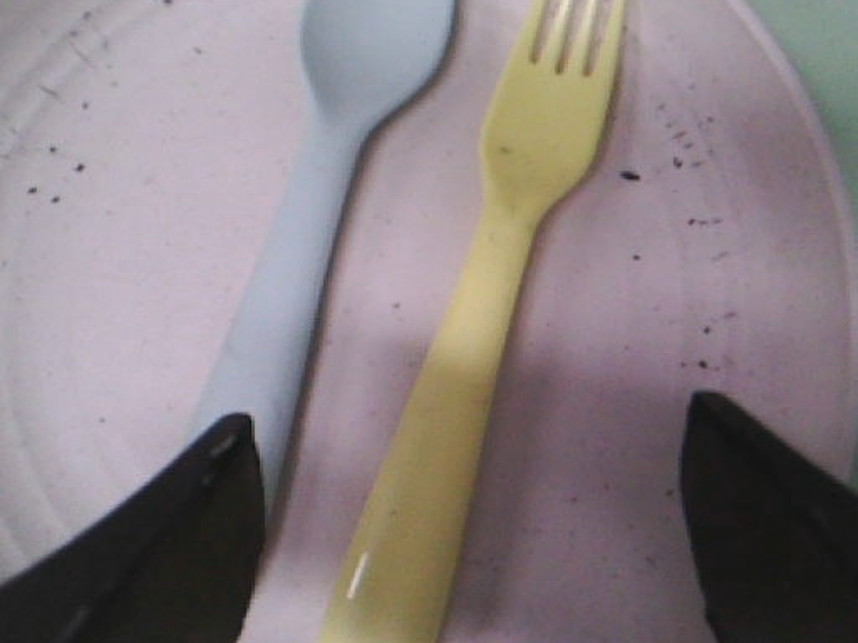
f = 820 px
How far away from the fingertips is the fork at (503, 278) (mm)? 61 mm
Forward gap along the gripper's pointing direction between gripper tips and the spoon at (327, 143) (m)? 0.081 m
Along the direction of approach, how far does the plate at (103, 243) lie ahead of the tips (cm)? 7.2 cm
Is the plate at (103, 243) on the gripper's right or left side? left
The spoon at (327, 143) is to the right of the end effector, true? no
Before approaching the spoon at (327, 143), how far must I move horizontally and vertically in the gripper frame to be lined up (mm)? 34 mm to the left, 27 mm up
